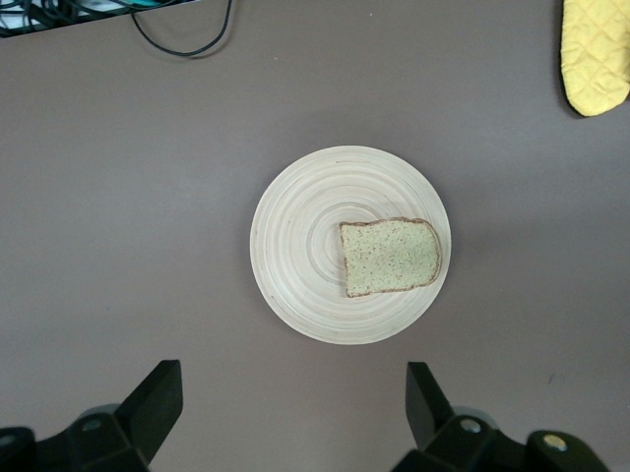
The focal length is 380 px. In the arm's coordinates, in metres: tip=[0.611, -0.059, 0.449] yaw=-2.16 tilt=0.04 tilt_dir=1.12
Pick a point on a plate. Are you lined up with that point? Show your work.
Plate: at (340, 184)
Where the gripper would land: (322, 253)
Gap right in the picture ≈ 0.030 m
Gap up in the picture ≈ 0.107 m
Picture right, in the arm's axes = (cos(yaw), sin(yaw)) = (cos(-2.16), sin(-2.16)) = (-0.556, -0.831)
Picture up, in the arm's axes = (-sin(yaw), cos(yaw)) = (0.831, -0.556)
Move = gap right * picture right + gap up * picture up = 0.030 * (-0.556, -0.831) + 0.107 * (0.831, -0.556) = (0.072, -0.084) m
Goal = tip + move = (0.611, -0.059) + (0.072, -0.084) = (0.683, -0.143) m
Length of the move = sqrt(0.072^2 + (-0.084)^2) = 0.111 m
Lined up (within 0.02 m)? 0.111 >= 0.02, so no
